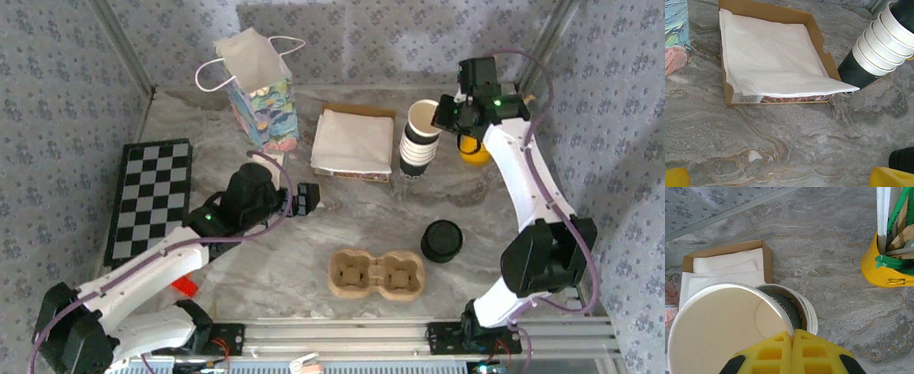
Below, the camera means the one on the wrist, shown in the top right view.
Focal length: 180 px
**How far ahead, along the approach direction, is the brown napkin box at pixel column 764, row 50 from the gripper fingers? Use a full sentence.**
The axial distance from the jaws to the brown napkin box at pixel column 764, row 50 is 298mm.

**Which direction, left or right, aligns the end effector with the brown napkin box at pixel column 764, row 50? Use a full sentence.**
In this image, the brown napkin box at pixel column 764, row 50 sits on the gripper's left.

